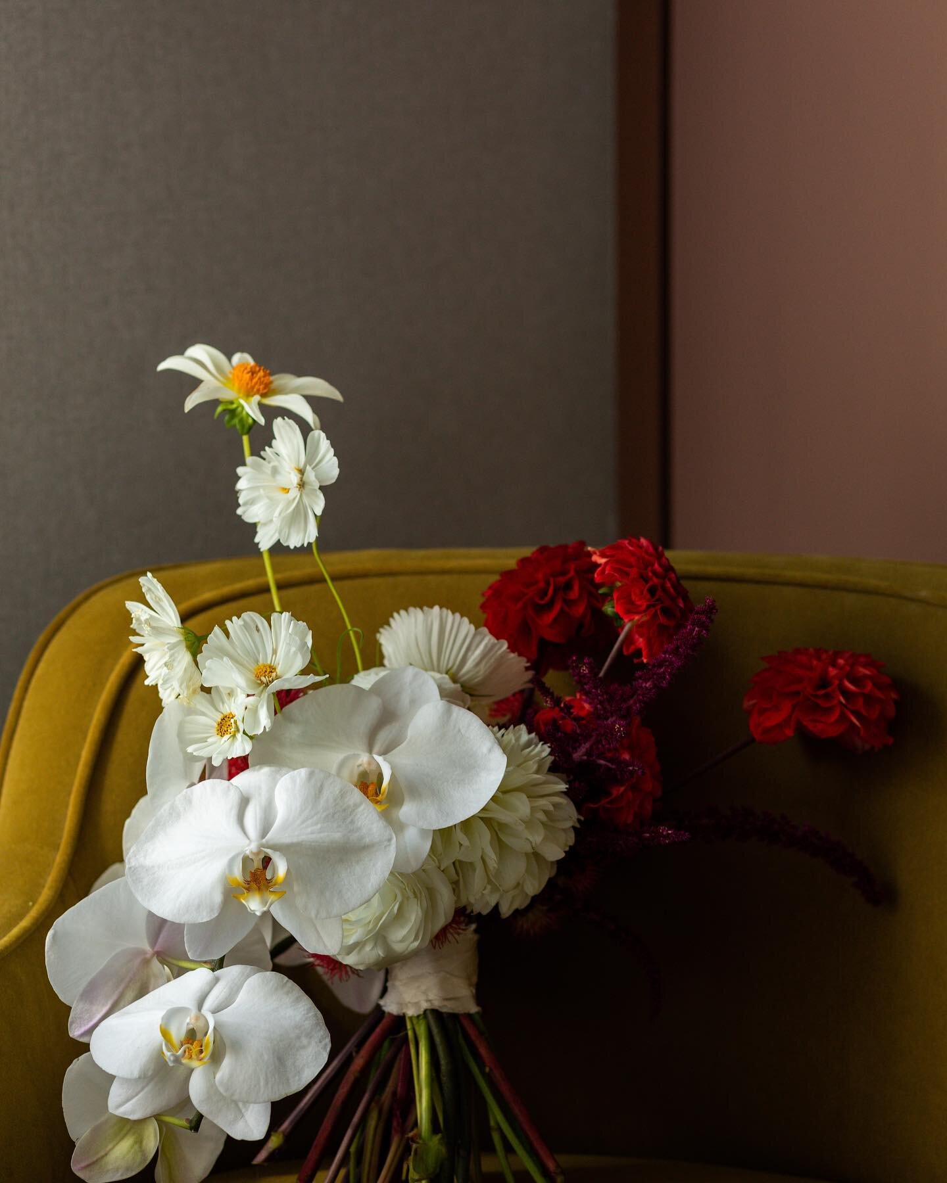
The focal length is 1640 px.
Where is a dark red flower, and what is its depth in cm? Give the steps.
Pixel: (822, 698)
Opposite edges: (747, 693), (894, 703)
Apparent size = √((894 - 747)² + (703 - 693)²) = 147 px
Physical size ≈ 6.7 cm
Depth = focal length · physical size / apparent size = 1640 · 6.7 / 147 = 74.7 cm
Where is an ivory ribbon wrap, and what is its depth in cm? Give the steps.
Pixel: (436, 980)
Opposite edges: (380, 1005), (476, 959)
Apparent size = √((476 - 380)² + (1005 - 959)²) = 106 px
Physical size ≈ 4.4 cm
Depth = focal length · physical size / apparent size = 1640 · 4.4 / 106 = 68.1 cm
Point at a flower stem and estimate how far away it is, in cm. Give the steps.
Pixel: (264, 553)
Opposite edges: (242, 434), (278, 609)
Apparent size = √((278 - 242)² + (609 - 434)²) = 179 px
Physical size ≈ 7.4 cm
Depth = focal length · physical size / apparent size = 1640 · 7.4 / 179 = 67.8 cm
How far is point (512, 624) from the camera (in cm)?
72.0
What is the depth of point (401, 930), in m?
0.629
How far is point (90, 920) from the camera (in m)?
0.653
